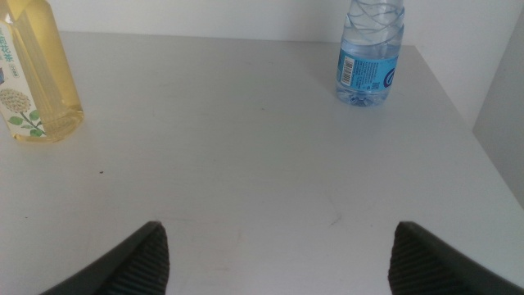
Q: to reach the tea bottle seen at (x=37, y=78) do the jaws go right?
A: No.
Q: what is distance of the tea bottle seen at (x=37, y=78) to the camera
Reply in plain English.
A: In camera coordinates, the tea bottle seen at (x=37, y=78) has a depth of 345 millimeters.
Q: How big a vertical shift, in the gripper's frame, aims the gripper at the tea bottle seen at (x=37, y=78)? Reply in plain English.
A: In gripper coordinates, the vertical delta from the gripper's pointing axis to the tea bottle seen at (x=37, y=78) is 11 millimeters up.
